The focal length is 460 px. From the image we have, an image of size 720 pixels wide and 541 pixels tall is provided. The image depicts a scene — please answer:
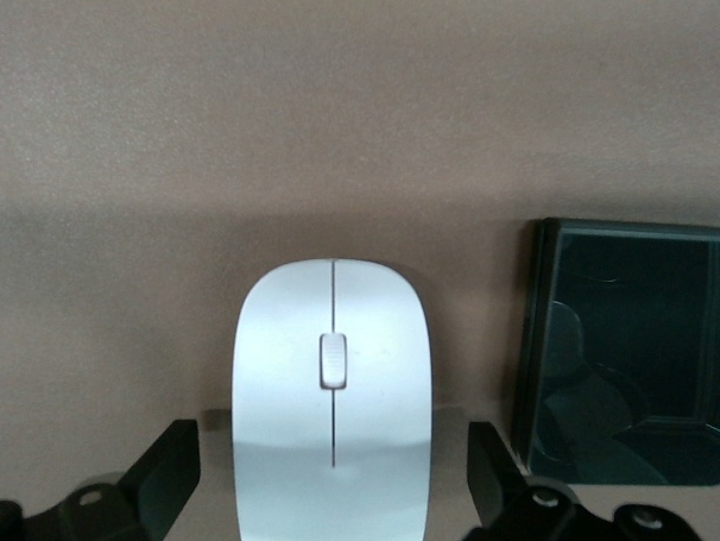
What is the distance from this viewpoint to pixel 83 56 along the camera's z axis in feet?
0.423

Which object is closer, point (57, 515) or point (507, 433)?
point (57, 515)

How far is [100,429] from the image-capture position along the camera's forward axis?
148mm

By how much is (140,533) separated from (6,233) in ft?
0.330

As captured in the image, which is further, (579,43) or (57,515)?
(579,43)

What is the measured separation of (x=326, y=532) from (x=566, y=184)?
0.124 meters

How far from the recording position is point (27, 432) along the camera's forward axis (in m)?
0.147

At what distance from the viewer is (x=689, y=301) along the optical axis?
0.135m

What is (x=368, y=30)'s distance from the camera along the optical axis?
0.131 m

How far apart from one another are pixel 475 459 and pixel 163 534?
0.092m

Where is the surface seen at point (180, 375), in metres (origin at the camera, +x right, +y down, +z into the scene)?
(-0.057, 0.033, 0.146)

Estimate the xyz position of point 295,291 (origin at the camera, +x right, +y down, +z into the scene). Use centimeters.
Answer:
(-1.8, 0.6, 12.6)

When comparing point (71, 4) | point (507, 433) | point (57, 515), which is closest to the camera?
point (57, 515)

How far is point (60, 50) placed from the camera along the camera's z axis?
0.421ft

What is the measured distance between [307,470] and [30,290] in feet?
0.327

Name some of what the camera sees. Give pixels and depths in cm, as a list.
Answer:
- phone (626, 356): 13.7 cm
- white mouse (333, 402): 12.4 cm

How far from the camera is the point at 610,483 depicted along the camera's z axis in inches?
5.72

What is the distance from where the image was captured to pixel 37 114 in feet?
0.430
